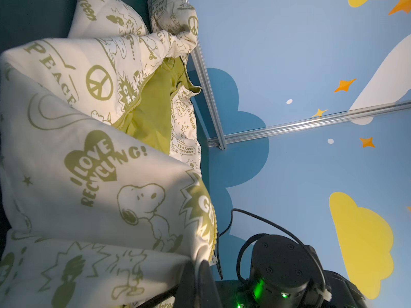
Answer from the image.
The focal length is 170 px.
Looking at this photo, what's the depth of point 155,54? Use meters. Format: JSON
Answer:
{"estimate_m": 0.300}
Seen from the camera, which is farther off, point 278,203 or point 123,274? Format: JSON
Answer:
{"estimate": "point 278,203"}
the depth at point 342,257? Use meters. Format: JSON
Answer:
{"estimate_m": 0.645}
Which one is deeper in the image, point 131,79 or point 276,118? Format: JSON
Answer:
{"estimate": "point 276,118"}
